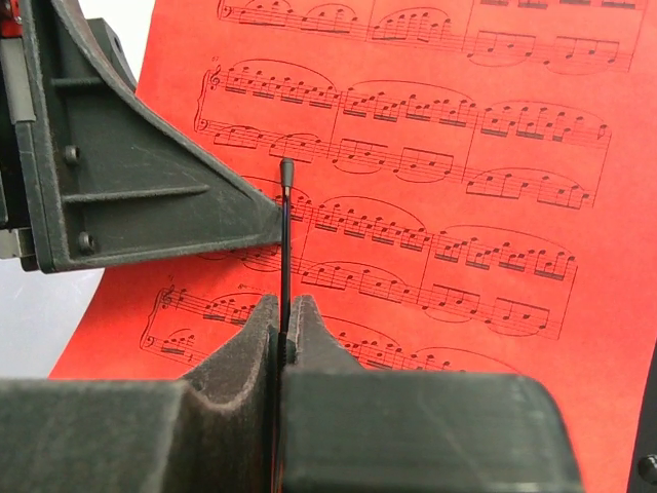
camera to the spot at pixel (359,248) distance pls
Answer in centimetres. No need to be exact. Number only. 16
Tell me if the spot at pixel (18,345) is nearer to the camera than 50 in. Yes.
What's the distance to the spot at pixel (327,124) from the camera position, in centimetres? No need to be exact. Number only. 17
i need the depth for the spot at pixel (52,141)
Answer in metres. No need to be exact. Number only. 0.14
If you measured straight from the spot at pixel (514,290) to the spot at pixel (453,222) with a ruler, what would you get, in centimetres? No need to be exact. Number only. 3
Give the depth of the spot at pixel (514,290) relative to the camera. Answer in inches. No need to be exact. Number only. 6
